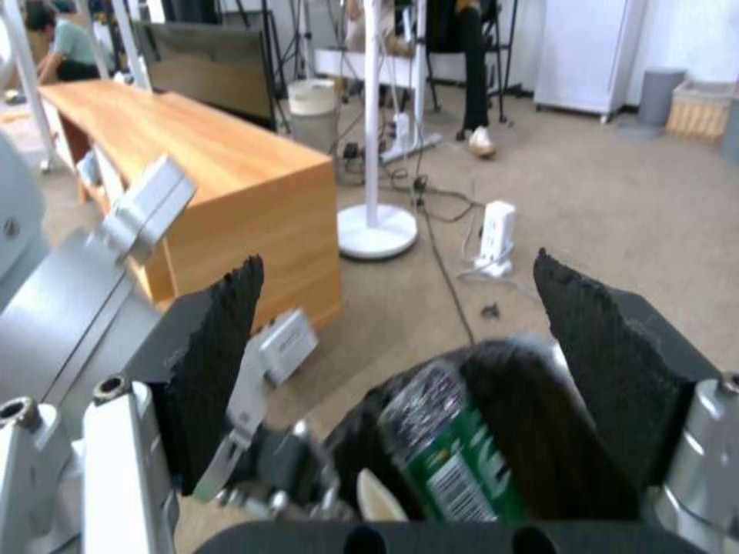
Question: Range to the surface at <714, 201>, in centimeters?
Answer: 154.5 cm

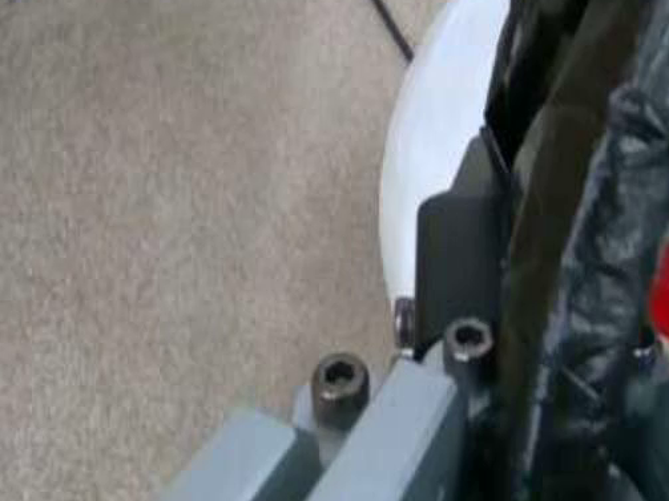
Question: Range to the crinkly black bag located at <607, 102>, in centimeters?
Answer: 6.9 cm

